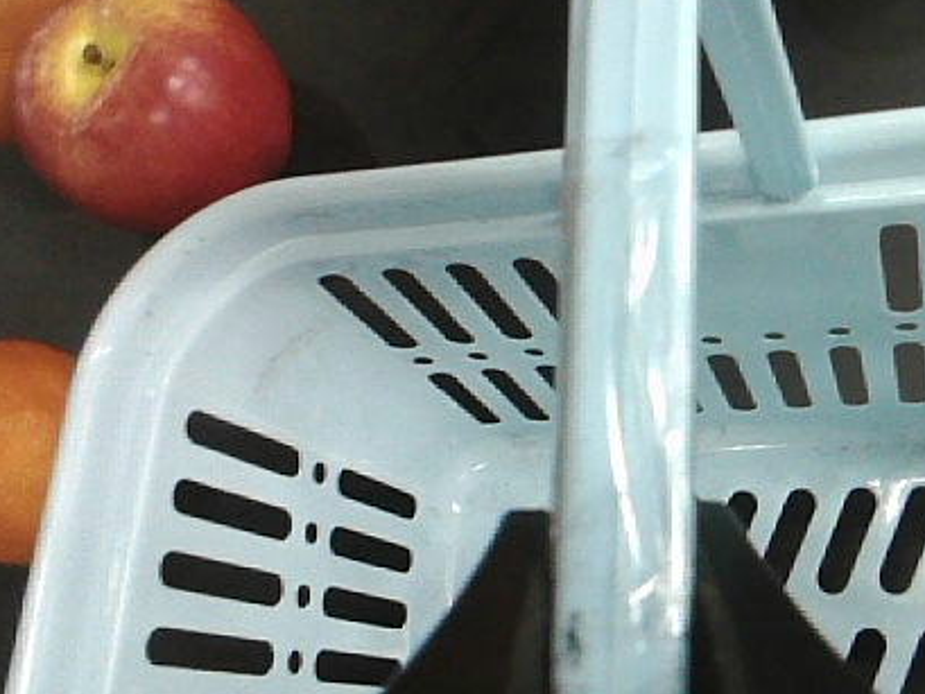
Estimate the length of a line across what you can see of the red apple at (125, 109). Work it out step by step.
Real size ≈ 9.2 cm
Opposite edges: (28, 157), (266, 40)
Size in pixels = sqrt((266 - 28)^2 + (157 - 40)^2) = 265 px
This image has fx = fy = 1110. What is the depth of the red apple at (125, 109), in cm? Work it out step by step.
Distance = focal length * real size / size in pixels = 1110 * 9.2 / 265 = 38.5 cm
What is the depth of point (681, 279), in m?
0.112
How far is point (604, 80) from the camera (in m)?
0.121
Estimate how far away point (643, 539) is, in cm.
10.1
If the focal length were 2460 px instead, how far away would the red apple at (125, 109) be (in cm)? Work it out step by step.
Distance = focal length * real size / size in pixels = 2460 * 9.2 / 265 = 85.4 cm
